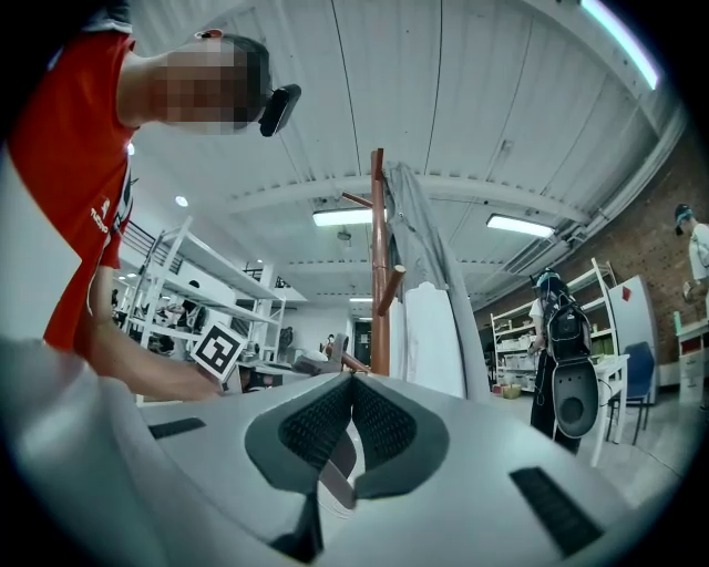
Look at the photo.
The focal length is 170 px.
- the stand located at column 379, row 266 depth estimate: 0.32 metres
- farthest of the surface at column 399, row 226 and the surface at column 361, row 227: The surface at column 361, row 227
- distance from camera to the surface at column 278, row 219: 2.27 metres
